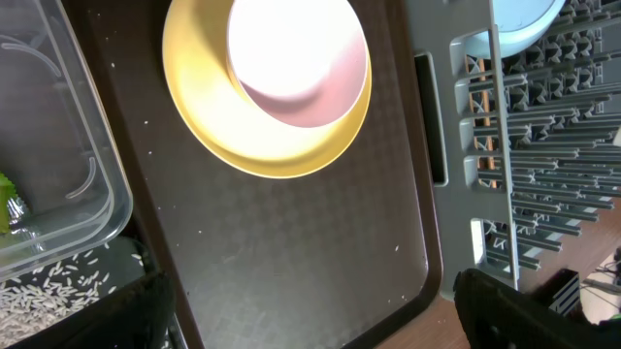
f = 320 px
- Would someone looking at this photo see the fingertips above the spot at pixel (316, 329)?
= yes
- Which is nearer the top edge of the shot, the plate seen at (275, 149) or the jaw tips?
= the plate seen at (275, 149)
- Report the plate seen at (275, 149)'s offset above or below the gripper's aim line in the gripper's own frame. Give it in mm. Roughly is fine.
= 32 down
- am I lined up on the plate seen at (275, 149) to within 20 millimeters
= no
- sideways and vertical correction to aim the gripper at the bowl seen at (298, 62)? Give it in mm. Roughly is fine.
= 13 left; 38 up
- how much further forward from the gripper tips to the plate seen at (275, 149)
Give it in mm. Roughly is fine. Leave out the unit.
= 194
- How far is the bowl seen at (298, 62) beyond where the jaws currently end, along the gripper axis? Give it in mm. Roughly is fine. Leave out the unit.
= 231
